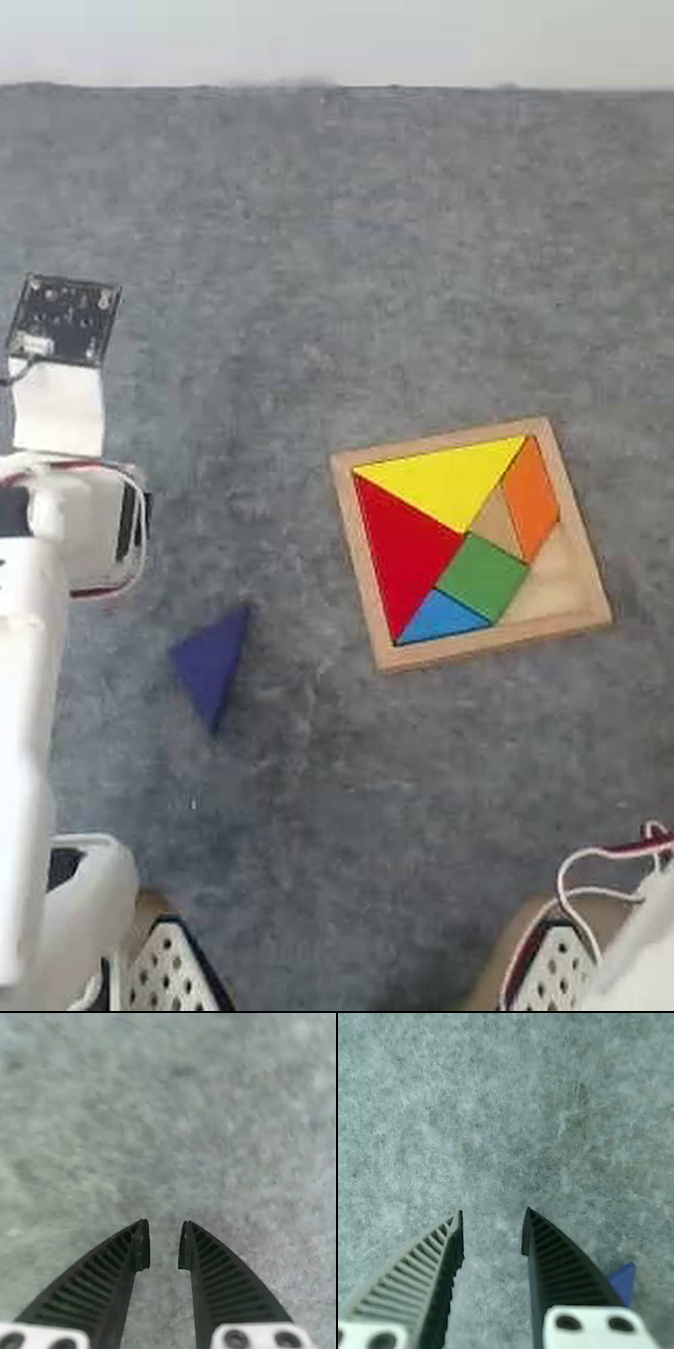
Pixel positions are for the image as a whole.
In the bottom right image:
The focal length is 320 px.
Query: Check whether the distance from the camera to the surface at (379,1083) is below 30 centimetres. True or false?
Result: true
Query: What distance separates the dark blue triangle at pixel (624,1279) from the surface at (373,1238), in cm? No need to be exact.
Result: about 13 centimetres
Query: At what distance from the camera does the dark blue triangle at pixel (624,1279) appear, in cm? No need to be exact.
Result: about 16 centimetres
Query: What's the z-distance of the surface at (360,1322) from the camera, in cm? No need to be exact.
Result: about 7 centimetres
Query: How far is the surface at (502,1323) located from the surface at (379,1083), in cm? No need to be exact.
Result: about 14 centimetres
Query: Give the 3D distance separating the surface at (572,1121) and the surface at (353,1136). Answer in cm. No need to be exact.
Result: about 12 centimetres
